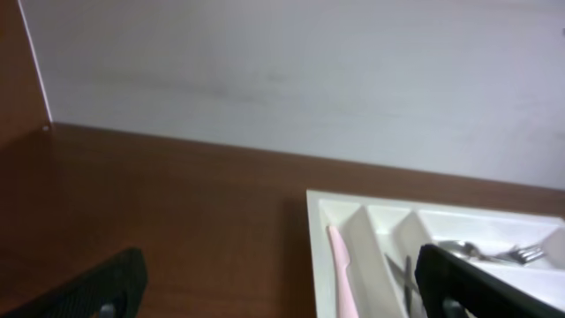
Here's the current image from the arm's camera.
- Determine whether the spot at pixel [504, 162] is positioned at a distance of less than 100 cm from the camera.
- Yes
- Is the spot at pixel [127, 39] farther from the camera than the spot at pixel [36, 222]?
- Yes
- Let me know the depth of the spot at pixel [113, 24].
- Maybe 56.1 cm.
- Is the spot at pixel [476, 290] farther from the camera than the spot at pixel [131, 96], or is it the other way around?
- Looks like the spot at pixel [131, 96].
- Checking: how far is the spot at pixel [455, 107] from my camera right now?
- 60.5 cm or so.
